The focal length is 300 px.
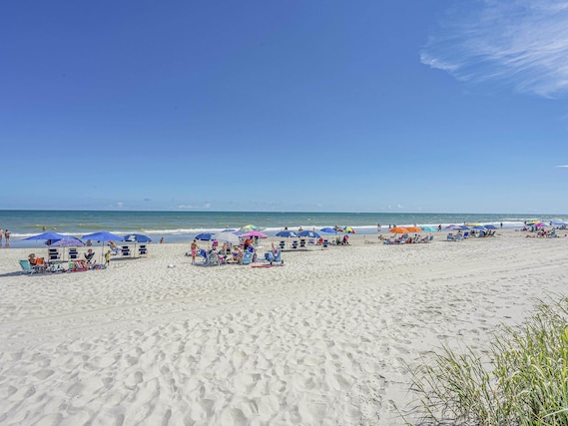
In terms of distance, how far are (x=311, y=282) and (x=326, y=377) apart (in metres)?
5.94

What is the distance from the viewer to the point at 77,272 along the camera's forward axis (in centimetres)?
1211

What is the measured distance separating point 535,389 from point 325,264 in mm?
11523

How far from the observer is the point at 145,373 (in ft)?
13.8

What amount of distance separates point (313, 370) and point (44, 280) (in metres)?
10.8

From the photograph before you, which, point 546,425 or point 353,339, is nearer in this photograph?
point 546,425

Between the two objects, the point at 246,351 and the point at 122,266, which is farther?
the point at 122,266

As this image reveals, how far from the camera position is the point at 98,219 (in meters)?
61.6

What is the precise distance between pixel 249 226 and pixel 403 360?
15441 millimetres

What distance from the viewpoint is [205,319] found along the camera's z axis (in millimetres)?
6344

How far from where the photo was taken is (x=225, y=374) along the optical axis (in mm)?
4162

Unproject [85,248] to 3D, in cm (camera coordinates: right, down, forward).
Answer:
(-1404, 258, 2121)

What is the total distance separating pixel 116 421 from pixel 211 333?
2338 mm

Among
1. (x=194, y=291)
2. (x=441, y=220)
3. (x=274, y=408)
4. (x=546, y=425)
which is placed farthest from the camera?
(x=441, y=220)

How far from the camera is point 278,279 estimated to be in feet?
34.5

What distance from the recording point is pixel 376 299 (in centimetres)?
764

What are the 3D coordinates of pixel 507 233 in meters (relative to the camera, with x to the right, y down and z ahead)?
(25.28, 2.44, 34.01)

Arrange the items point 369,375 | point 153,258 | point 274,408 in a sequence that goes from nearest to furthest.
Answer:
point 274,408
point 369,375
point 153,258

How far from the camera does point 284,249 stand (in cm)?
1976

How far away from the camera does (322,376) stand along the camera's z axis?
161 inches

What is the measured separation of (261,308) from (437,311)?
155 inches

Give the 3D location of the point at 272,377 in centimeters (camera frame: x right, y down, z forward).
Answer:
(-16, 224, 407)

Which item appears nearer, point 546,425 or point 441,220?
point 546,425
